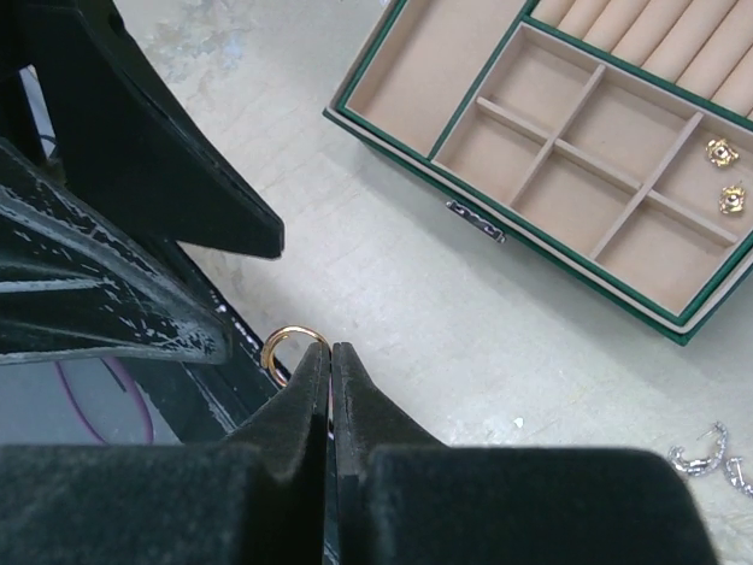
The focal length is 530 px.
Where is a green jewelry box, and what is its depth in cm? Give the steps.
Location: (551, 135)
Endpoints: (520, 240), (627, 63)
Span in the image = sqrt((627 - 520)^2 + (240 - 63)^2) = 207 px
True span ≈ 9.5 cm
Depth = focal length * true span / span in the image = 530 * 9.5 / 207 = 24.3 cm
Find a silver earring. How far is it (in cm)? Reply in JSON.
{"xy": [700, 466], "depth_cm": 28.1}
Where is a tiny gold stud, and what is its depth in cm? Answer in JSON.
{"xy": [722, 156], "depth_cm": 24.0}
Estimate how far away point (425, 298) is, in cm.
34.8
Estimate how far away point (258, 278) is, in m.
0.404
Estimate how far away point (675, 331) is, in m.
0.236
